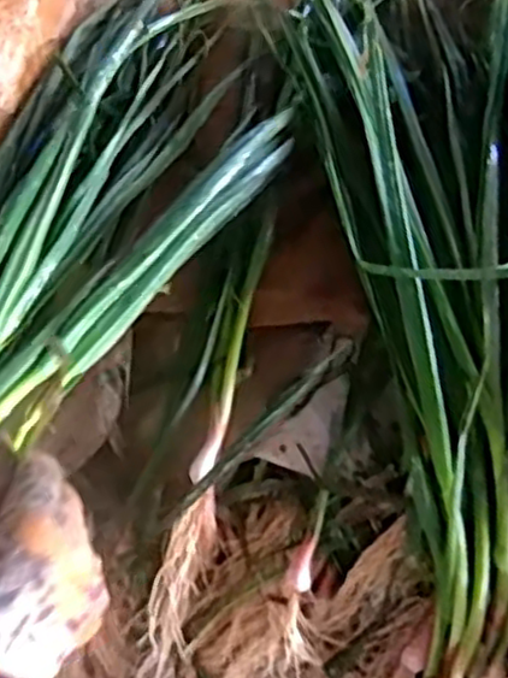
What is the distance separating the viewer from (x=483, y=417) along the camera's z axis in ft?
1.592

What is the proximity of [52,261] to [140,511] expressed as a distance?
0.170m

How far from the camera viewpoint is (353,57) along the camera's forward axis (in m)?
0.564

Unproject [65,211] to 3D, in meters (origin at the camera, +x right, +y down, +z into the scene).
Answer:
(-0.120, -0.082, 0.512)

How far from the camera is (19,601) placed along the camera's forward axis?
1.195 ft

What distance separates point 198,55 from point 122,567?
0.388 m

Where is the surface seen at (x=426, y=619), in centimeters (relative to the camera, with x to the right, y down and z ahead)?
(9.9, 15.9, 49.8)

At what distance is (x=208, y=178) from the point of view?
0.509 meters

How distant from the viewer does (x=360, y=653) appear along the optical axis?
0.508m

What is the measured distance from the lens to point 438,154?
1.856 ft

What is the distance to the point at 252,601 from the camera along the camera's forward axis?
510mm

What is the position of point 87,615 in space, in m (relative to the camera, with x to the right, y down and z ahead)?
(-0.077, 0.125, 0.390)

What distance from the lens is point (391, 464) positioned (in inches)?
20.17

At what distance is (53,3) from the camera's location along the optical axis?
0.639 meters
